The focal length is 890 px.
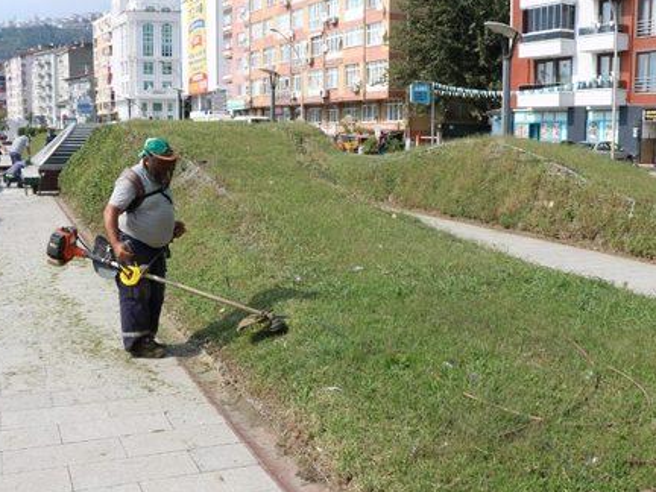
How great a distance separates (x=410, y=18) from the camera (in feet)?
174

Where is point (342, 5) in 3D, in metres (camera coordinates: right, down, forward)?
(1.06, -17.40, 64.68)

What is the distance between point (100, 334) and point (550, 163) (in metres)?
9.88

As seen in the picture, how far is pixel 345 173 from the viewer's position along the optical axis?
1980 cm

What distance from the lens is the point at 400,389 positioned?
17.5 feet

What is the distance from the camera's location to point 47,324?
28.3ft

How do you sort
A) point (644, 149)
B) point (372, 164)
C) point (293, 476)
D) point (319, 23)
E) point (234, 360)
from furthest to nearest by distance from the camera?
point (319, 23)
point (644, 149)
point (372, 164)
point (234, 360)
point (293, 476)

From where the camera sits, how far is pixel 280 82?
2992 inches

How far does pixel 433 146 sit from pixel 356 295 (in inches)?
492

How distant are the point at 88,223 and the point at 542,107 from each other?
3724 centimetres

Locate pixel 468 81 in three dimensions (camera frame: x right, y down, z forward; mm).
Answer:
(8224, -9642, 51943)

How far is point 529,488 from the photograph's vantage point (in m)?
4.15

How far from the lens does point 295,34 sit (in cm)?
7323

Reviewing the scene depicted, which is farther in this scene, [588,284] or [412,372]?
[588,284]

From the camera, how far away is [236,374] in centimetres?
666

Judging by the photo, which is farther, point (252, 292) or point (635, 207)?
point (635, 207)

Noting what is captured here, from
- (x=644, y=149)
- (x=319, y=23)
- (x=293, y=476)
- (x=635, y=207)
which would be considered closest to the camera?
(x=293, y=476)

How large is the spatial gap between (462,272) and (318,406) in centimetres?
361

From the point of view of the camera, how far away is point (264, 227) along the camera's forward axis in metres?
10.3

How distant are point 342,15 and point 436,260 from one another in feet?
190

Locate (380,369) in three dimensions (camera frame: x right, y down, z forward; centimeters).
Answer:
(34, 80, 573)

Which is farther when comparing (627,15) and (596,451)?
(627,15)

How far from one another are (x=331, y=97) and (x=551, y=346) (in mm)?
61557
